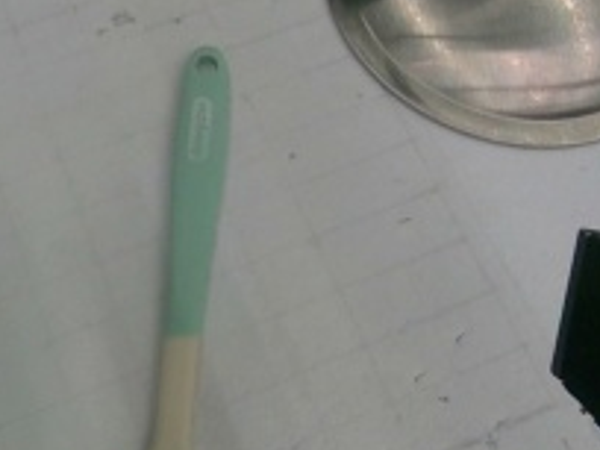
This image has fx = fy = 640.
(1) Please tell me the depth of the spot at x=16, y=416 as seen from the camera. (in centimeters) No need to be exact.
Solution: 19 centimetres
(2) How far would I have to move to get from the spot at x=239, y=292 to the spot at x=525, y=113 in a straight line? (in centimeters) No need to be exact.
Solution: 12 centimetres
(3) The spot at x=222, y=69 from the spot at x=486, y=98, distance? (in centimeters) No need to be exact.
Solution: 9 centimetres
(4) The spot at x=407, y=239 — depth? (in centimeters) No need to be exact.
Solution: 23 centimetres
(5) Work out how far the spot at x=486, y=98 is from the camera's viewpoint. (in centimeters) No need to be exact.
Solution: 24 centimetres
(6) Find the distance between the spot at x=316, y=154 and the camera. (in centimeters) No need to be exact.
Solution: 23 centimetres
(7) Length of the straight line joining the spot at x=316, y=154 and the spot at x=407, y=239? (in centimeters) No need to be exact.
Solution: 4 centimetres
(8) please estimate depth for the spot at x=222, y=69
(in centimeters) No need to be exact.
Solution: 23 centimetres
